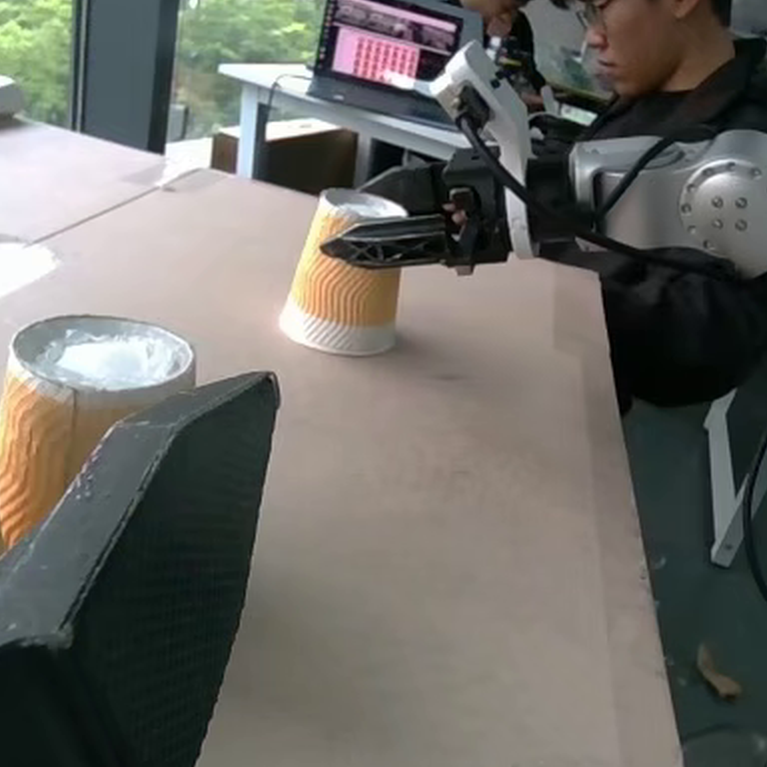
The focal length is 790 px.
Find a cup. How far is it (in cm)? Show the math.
Position in the image: (340, 310)
Edge pixels: (300, 261), (399, 286)
Size in pixels = √((399 - 300)² + (286 - 261)²) = 102 px
Actual size ≈ 6.0 cm
Depth = focal length · actual size / size in pixels = 790 · 6.0 / 102 = 46.5 cm
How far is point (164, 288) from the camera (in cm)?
48.5
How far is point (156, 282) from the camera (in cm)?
49.0
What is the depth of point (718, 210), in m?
0.395
